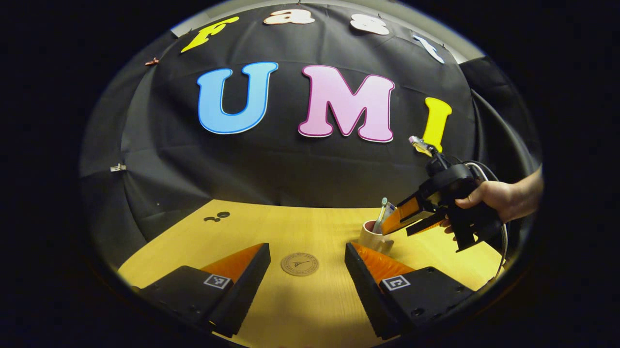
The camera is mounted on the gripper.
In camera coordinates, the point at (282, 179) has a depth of 581 mm.
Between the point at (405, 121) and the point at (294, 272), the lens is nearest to the point at (294, 272).
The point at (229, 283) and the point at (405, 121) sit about 697 mm from each other.
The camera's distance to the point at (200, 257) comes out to 259 mm.
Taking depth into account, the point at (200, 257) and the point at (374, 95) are 782 mm apart.
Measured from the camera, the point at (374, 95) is 458 mm away.
